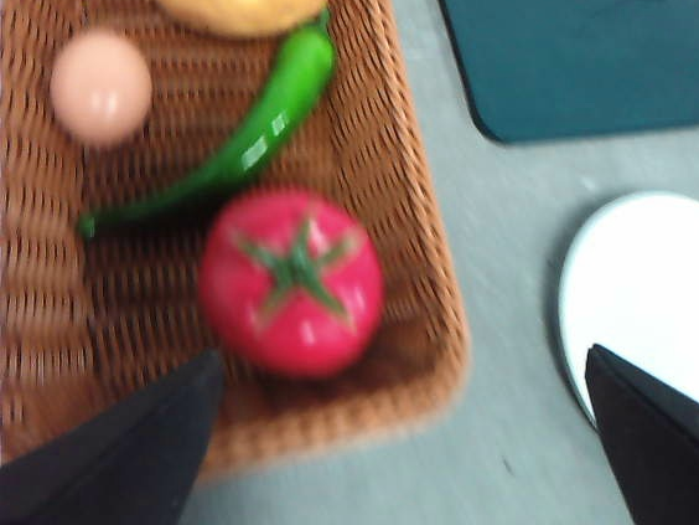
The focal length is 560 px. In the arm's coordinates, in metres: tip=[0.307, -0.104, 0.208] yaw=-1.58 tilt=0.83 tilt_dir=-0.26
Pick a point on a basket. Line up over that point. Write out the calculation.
Basket: at (101, 317)
Where the gripper would land: (331, 424)
Offset right in the image ≈ -0.104 m
Offset up in the image ≈ 0.050 m
Image right, in the arm's axes = (cos(yaw), sin(yaw)) = (cos(-1.58), sin(-1.58)) = (-0.009, -1.000)
Image up, in the arm's axes = (-sin(yaw), cos(yaw)) = (1.000, -0.009)
Move = offset right * image right + offset up * image up = -0.104 * (-0.009, -1.000) + 0.050 * (1.000, -0.009) = (0.051, 0.104) m
New position = tip + move = (0.307, -0.104) + (0.051, 0.104) = (0.358, 0.000) m
Length of the move = sqrt(0.051^2 + 0.104^2) = 0.116 m
Lined up already (within 0.02 m)? 0.116 >= 0.02, so no
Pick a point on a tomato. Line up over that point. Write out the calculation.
Tomato: at (290, 276)
Where the gripper would land: (331, 424)
Offset right in the image ≈ -0.022 m
Offset up in the image ≈ 0.054 m
Image right, in the arm's axes = (cos(yaw), sin(yaw)) = (cos(-1.58), sin(-1.58)) = (-0.009, -1.000)
Image up, in the arm's axes = (-sin(yaw), cos(yaw)) = (1.000, -0.009)
Move = offset right * image right + offset up * image up = -0.022 * (-0.009, -1.000) + 0.054 * (1.000, -0.009) = (0.054, 0.022) m
New position = tip + move = (0.307, -0.104) + (0.054, 0.022) = (0.361, -0.082) m
Length of the move = sqrt(0.054^2 + 0.022^2) = 0.058 m
Lined up already (within 0.02 m)? 0.058 >= 0.02, so no
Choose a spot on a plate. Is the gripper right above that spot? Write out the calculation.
Plate: at (667, 286)
Where the gripper would land: (331, 424)
Offset right in the image ≈ 0.229 m
Offset up in the image ≈ 0.099 m
Image right, in the arm's axes = (cos(yaw), sin(yaw)) = (cos(-1.58), sin(-1.58)) = (-0.009, -1.000)
Image up, in the arm's axes = (-sin(yaw), cos(yaw)) = (1.000, -0.009)
Move = offset right * image right + offset up * image up = 0.229 * (-0.009, -1.000) + 0.099 * (1.000, -0.009) = (0.097, -0.230) m
New position = tip + move = (0.307, -0.104) + (0.097, -0.230) = (0.404, -0.334) m
Length of the move = sqrt(0.097^2 + (-0.230)^2) = 0.250 m
Lined up (within 0.02 m)? 0.250 >= 0.02, so no
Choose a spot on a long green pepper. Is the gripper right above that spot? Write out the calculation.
Long green pepper: at (304, 66)
Where the gripper would land: (331, 424)
Offset right in the image ≈ -0.024 m
Offset up in the image ≈ 0.183 m
Image right, in the arm's axes = (cos(yaw), sin(yaw)) = (cos(-1.58), sin(-1.58)) = (-0.009, -1.000)
Image up, in the arm's axes = (-sin(yaw), cos(yaw)) = (1.000, -0.009)
Move = offset right * image right + offset up * image up = -0.024 * (-0.009, -1.000) + 0.183 * (1.000, -0.009) = (0.183, 0.022) m
New position = tip + move = (0.307, -0.104) + (0.183, 0.022) = (0.490, -0.082) m
Length of the move = sqrt(0.183^2 + 0.022^2) = 0.184 m
Lined up (within 0.02 m)? 0.184 >= 0.02, so no
